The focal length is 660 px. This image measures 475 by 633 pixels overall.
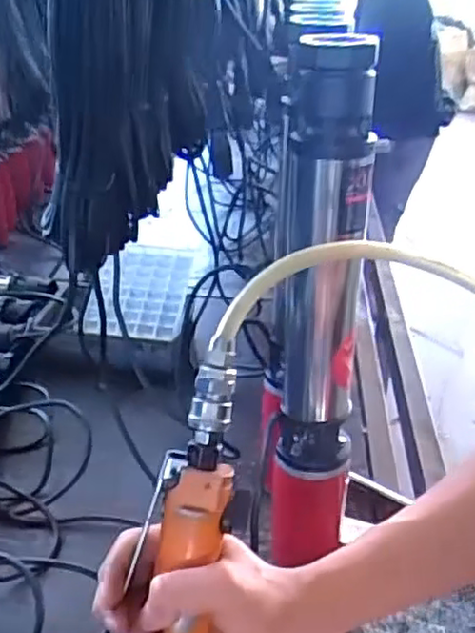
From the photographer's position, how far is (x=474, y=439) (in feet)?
8.33

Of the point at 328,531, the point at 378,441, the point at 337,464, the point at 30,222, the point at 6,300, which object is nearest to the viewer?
the point at 337,464

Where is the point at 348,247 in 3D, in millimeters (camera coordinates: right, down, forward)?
(67, -39, 408)

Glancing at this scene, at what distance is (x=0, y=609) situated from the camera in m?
0.67

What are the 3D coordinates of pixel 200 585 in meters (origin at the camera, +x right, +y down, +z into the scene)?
(-0.020, 0.146, 0.342)

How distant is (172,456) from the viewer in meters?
0.38

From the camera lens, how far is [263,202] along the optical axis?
5.083 feet

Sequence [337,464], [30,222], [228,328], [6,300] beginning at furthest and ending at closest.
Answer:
[30,222] > [6,300] > [337,464] > [228,328]

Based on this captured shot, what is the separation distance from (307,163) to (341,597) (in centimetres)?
31.5

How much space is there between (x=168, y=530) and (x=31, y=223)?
4.327ft

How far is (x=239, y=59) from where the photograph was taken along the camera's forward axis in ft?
3.42

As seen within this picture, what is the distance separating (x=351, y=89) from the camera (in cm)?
49.2

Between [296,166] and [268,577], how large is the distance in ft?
1.03

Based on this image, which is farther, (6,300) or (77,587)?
(6,300)

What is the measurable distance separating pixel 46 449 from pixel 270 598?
0.63 metres

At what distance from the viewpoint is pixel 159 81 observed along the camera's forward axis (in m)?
0.95

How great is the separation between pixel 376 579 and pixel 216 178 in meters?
1.02

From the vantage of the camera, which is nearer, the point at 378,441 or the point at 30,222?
the point at 378,441

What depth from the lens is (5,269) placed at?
1455mm

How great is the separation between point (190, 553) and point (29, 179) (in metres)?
1.45

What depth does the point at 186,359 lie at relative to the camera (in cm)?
113.4

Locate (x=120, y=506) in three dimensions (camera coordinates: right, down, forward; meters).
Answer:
(-0.146, 0.238, 0.804)

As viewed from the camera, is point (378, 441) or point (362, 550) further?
point (378, 441)
